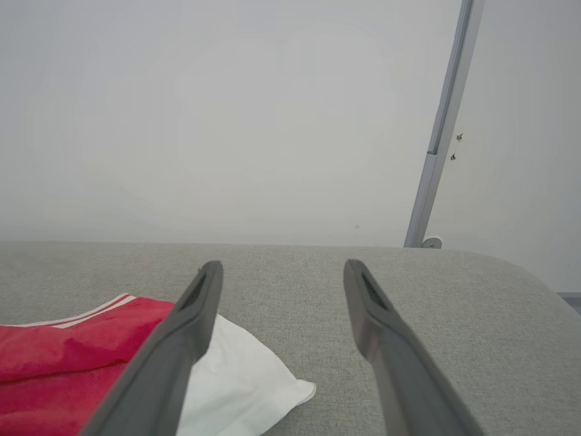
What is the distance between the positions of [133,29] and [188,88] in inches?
4.31

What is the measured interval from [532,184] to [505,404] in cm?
56.5

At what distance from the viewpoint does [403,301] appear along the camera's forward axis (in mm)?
338

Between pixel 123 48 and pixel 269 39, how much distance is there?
221 millimetres

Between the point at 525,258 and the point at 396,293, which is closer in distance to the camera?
the point at 396,293

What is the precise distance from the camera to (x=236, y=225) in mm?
589

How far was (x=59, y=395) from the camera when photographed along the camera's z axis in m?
0.208

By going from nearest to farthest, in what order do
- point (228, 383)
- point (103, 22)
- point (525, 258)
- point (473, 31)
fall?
point (228, 383), point (103, 22), point (473, 31), point (525, 258)

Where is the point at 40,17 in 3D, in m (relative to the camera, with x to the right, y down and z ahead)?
(-0.369, -0.296, 0.412)

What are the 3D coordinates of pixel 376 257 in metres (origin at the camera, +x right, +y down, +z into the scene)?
(0.118, 0.055, 0.420)

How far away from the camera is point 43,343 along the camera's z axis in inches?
8.45

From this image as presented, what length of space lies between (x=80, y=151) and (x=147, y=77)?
0.598 ft

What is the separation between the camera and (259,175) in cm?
54.5

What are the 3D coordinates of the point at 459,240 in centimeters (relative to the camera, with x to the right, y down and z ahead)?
(37.5, 5.0, 68.9)

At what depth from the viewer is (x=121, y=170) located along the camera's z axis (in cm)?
52.6

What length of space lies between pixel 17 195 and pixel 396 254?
0.679 metres

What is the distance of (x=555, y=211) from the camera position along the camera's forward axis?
0.671 meters

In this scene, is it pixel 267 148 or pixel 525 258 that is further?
pixel 525 258

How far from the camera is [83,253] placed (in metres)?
0.401

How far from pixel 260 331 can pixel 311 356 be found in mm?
53

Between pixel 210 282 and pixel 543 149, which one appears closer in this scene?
pixel 210 282

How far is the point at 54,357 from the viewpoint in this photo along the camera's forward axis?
0.697ft

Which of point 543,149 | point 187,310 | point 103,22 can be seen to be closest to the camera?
point 187,310
